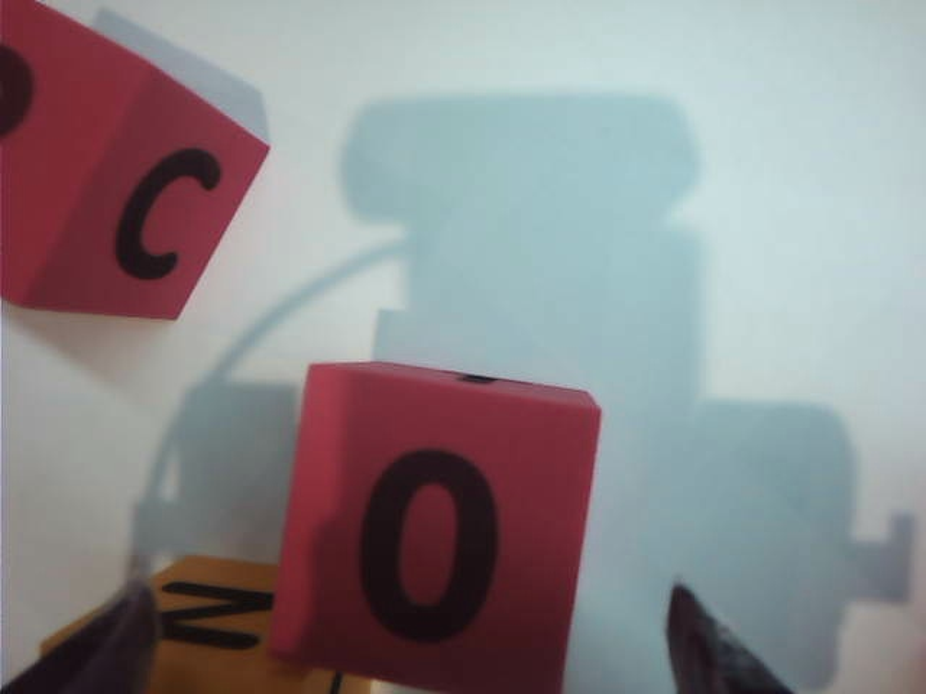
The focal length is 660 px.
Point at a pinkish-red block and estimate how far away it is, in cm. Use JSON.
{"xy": [442, 483], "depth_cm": 10.9}
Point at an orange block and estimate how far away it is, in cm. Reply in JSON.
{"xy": [213, 600], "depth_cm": 13.8}
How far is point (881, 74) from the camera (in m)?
0.149
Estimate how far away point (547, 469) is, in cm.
10.7
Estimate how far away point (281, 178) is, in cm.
16.6
